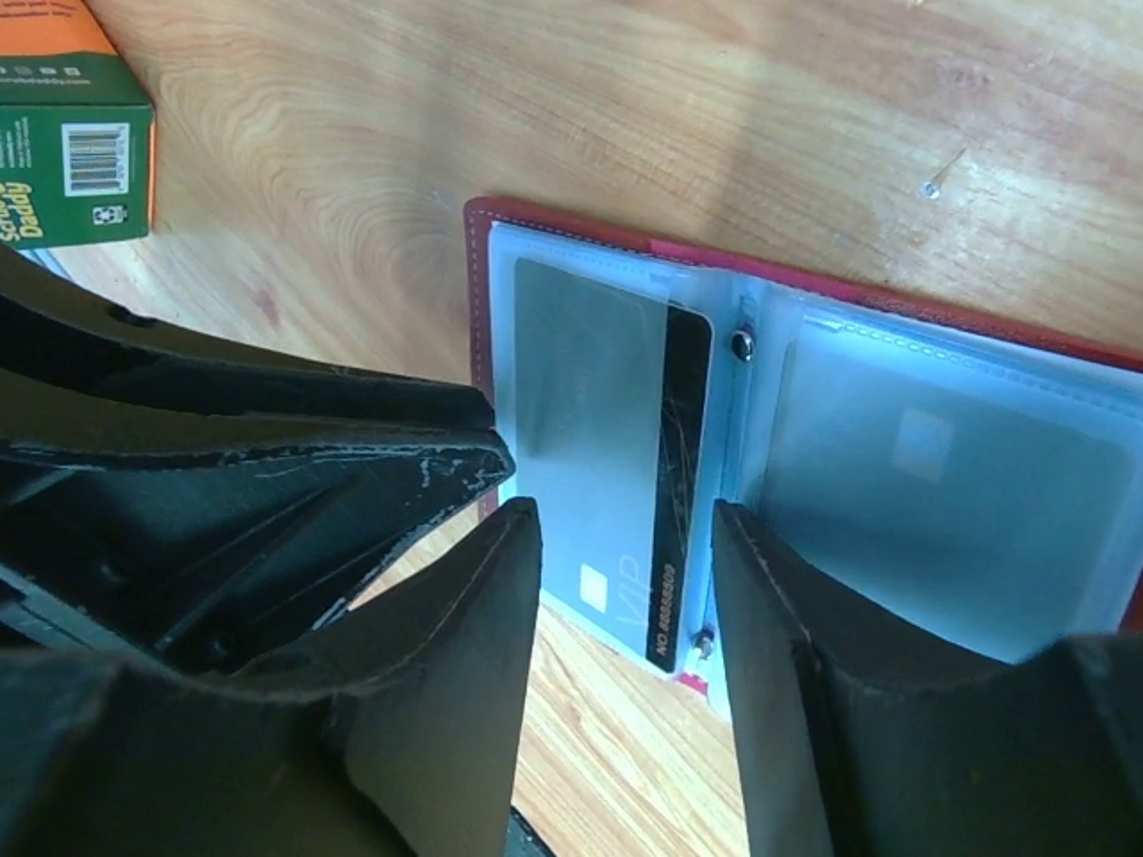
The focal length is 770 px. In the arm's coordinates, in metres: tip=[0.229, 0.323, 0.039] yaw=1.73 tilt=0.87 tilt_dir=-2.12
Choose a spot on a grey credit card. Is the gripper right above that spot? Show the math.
Grey credit card: pixel (608, 449)
Where the gripper would land: (653, 491)
Offset right in the picture ≈ -0.013 m
Offset up in the picture ≈ 0.006 m
Picture right, in the arm's axes = (cos(yaw), sin(yaw)) = (cos(1.73), sin(1.73)) = (-0.159, 0.987)
Picture up, in the arm's axes = (-sin(yaw), cos(yaw)) = (-0.987, -0.159)
Move = offset right * picture right + offset up * picture up = -0.013 * (-0.159, 0.987) + 0.006 * (-0.987, -0.159) = (-0.004, -0.014) m
Target = tip + move = (0.229, 0.323) + (-0.004, -0.014) = (0.225, 0.309) m
Distance to move = sqrt((-0.004)^2 + (-0.014)^2) = 0.015 m
Lined up (within 0.02 m)? 0.015 < 0.02, so yes
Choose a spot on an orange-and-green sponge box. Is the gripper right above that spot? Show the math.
Orange-and-green sponge box: pixel (25, 106)
Where the gripper would land: (653, 491)
Offset right in the picture ≈ -0.263 m
Offset up in the picture ≈ 0.085 m
Picture right, in the arm's axes = (cos(yaw), sin(yaw)) = (cos(1.73), sin(1.73)) = (-0.159, 0.987)
Picture up, in the arm's axes = (-sin(yaw), cos(yaw)) = (-0.987, -0.159)
Move = offset right * picture right + offset up * picture up = -0.263 * (-0.159, 0.987) + 0.085 * (-0.987, -0.159) = (-0.042, -0.273) m
Target = tip + move = (0.229, 0.323) + (-0.042, -0.273) = (0.187, 0.050) m
Distance to move = sqrt((-0.042)^2 + (-0.273)^2) = 0.276 m
Lined up (within 0.02 m)? 0.276 >= 0.02, so no
